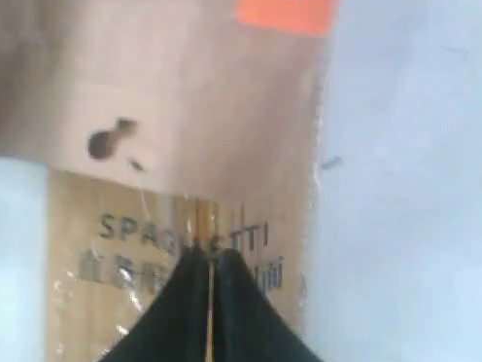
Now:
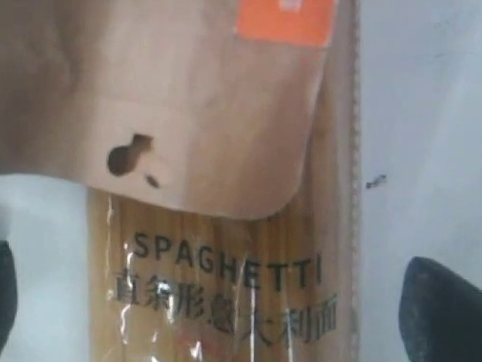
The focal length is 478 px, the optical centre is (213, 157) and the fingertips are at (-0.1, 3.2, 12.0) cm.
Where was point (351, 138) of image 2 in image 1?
[313, 122]
